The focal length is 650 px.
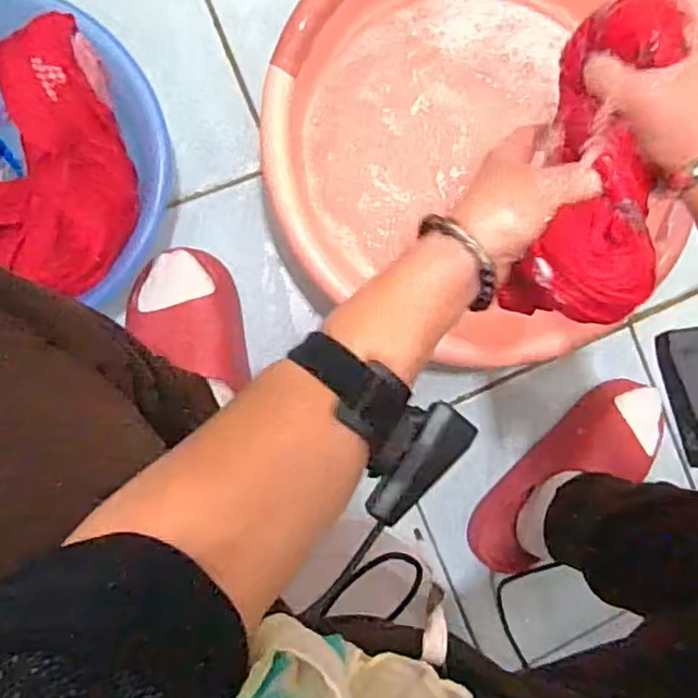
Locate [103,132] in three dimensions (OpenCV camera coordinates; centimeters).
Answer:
(-21.1, -19.3, 59.0)

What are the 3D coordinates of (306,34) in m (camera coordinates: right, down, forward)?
(-0.032, -0.263, 0.527)

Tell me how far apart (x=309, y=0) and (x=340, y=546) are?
484 millimetres

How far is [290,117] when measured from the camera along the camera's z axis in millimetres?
541

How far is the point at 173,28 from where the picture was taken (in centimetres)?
64.3

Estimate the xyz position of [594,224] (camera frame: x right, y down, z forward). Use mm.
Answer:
(135, -68, 334)

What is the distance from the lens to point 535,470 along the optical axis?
0.671 meters

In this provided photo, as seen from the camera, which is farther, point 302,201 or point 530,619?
point 530,619

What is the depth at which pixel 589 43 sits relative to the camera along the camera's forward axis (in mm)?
344

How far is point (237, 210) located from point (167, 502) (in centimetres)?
41.9

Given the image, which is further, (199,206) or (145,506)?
(199,206)

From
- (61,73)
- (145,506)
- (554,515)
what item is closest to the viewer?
(145,506)

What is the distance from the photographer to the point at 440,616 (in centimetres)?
36.7

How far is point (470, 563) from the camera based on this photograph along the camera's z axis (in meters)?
0.690

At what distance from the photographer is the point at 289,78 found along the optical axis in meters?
0.530

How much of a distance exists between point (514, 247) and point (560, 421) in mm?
396

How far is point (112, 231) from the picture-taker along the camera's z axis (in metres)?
0.595

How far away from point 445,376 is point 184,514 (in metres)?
0.433

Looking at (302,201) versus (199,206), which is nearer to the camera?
(302,201)

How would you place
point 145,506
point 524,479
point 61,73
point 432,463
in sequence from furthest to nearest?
point 524,479, point 61,73, point 432,463, point 145,506

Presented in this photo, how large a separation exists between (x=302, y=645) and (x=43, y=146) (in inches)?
18.58

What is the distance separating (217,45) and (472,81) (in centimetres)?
26.1

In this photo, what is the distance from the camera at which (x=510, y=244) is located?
344mm
